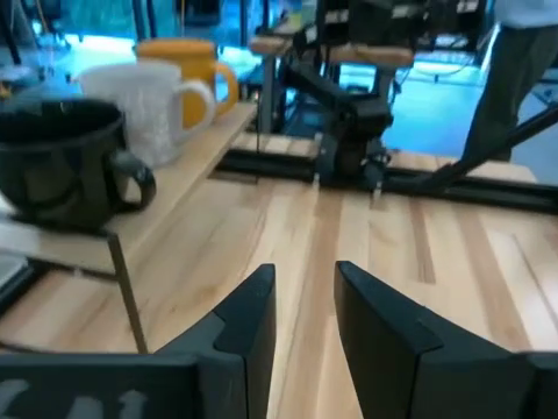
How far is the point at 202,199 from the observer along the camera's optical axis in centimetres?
63.8

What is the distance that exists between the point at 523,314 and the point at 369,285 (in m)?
0.47

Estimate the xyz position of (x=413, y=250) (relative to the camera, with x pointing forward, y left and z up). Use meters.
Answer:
(0.547, -0.193, -0.060)

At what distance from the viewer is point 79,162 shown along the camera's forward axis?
0.26 m

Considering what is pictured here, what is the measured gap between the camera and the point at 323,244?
0.55 meters

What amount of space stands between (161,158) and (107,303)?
0.18m

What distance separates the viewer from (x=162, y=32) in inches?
159.24

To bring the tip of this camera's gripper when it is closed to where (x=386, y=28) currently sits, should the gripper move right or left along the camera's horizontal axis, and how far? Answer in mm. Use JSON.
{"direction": "right", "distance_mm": 115}

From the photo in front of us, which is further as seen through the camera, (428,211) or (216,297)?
(428,211)

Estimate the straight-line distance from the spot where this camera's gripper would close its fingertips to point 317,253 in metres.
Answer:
0.43

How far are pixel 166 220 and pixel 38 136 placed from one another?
0.13 meters

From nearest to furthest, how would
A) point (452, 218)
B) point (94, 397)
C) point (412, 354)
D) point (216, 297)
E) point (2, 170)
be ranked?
point (94, 397) → point (412, 354) → point (2, 170) → point (216, 297) → point (452, 218)

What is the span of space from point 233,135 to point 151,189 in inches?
8.84

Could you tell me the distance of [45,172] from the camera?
257 mm

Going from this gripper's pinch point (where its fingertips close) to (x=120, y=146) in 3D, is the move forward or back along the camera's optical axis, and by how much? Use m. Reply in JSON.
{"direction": "forward", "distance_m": 0.177}

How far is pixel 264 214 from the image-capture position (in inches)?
23.96

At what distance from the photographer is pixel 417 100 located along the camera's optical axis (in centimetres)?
370.6

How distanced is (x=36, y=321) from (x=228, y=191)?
35.0cm

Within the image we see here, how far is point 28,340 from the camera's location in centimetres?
39.0

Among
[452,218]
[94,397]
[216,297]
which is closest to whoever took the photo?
[94,397]

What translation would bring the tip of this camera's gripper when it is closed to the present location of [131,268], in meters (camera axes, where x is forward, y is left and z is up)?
(0.178, 0.121, -0.025)

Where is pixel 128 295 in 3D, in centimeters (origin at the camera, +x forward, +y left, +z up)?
(28.7, 11.7, -6.6)

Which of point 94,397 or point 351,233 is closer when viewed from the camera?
point 94,397

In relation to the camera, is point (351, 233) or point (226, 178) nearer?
point (351, 233)

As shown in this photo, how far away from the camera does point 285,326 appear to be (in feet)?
1.39

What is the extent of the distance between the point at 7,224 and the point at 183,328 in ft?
0.66

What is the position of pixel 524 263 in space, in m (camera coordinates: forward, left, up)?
(0.532, -0.345, -0.076)
